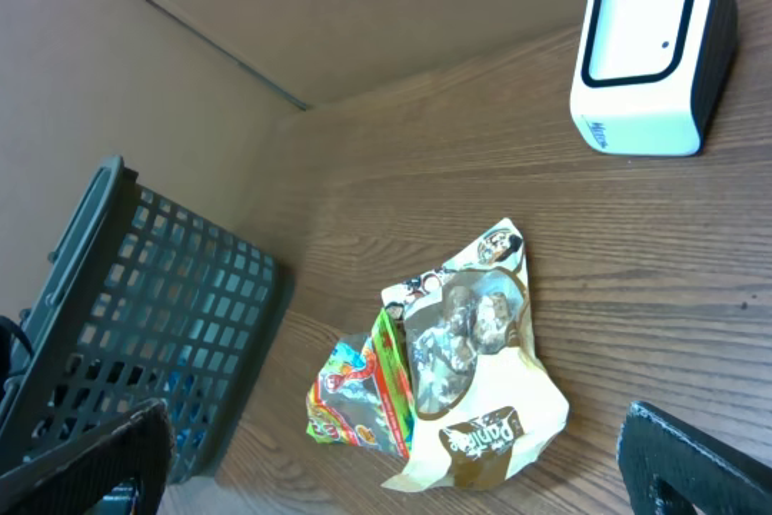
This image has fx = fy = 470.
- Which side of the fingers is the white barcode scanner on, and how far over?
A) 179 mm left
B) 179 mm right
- B)
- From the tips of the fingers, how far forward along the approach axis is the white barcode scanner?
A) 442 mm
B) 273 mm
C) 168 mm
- B)
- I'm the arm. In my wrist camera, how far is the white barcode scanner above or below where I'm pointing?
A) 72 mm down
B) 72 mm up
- B)
